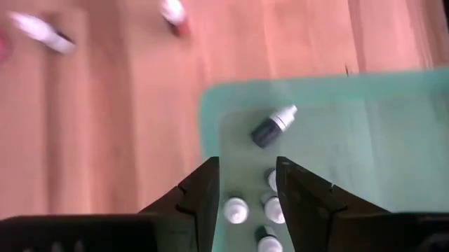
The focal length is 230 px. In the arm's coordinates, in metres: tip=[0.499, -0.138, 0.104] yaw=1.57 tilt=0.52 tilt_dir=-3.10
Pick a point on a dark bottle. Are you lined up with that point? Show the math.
Dark bottle: at (272, 126)
Where the gripper would land: (241, 164)
Gap right in the image ≈ 0.027 m
Gap up in the image ≈ 0.034 m
Image right, in the arm's axes = (cos(yaw), sin(yaw)) = (cos(1.57), sin(1.57)) = (0.001, 1.000)
Image up, in the arm's axes = (-sin(yaw), cos(yaw)) = (-1.000, 0.001)
Move = gap right × image right + gap up × image up = 0.027 × (0.001, 1.000) + 0.034 × (-1.000, 0.001) = (-0.034, 0.027) m
New position = tip + move = (0.499, -0.138) + (-0.034, 0.027) = (0.465, -0.111) m
Length of the move = √((-0.034)² + 0.027²) = 0.043 m
Lined up (within 0.02 m)? 0.043 ≥ 0.02, so no
